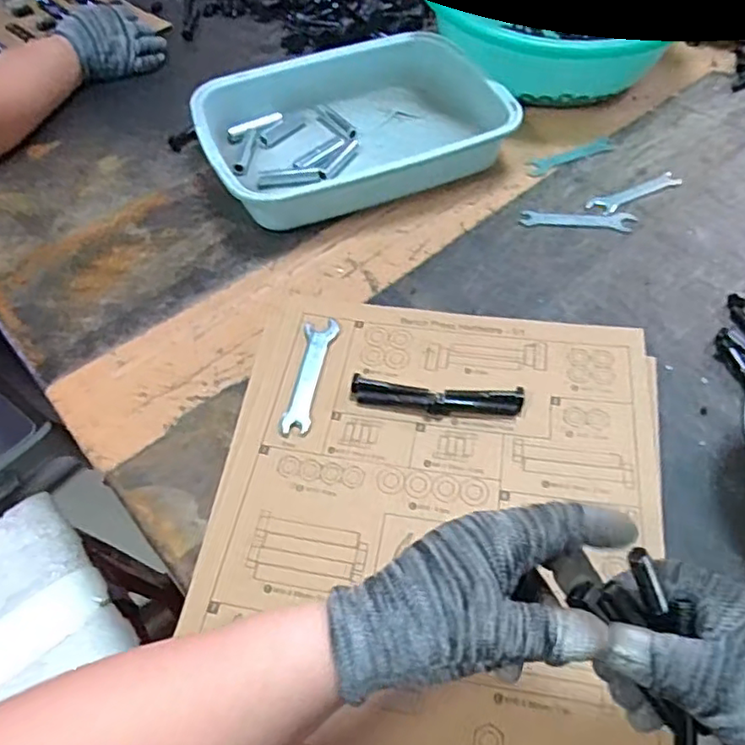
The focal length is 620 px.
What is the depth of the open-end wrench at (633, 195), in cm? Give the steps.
Edges: (589, 210), (679, 178)
Physical size parallel to the image plane ≈ 10.0 cm
Apparent size = √((679 − 589)² + (210 − 178)²) = 96 px
Depth = focal length × physical size ÷ apparent size = 620 × 10.0 ÷ 96 = 64.6 cm
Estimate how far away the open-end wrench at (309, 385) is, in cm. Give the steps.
Edges: (330, 318), (301, 435)
Physical size parallel to the image plane ≈ 9.7 cm
Apparent size = √((330 − 301)² + (435 − 318)²) = 121 px
Depth = focal length × physical size ÷ apparent size = 620 × 9.7 ÷ 121 = 49.7 cm
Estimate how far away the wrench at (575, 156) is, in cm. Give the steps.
Edges: (530, 170), (612, 143)
Physical size parallel to the image plane ≈ 9.6 cm
Apparent size = √((612 − 530)² + (170 − 143)²) = 86 px
Depth = focal length × physical size ÷ apparent size = 620 × 9.6 ÷ 86 = 69.2 cm
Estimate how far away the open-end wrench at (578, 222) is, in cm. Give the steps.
Edges: (519, 221), (636, 222)
Physical size parallel to the image plane ≈ 11.8 cm
Apparent size = √((636 − 519)² + (222 − 221)²) = 117 px
Depth = focal length × physical size ÷ apparent size = 620 × 11.8 ÷ 117 = 62.5 cm
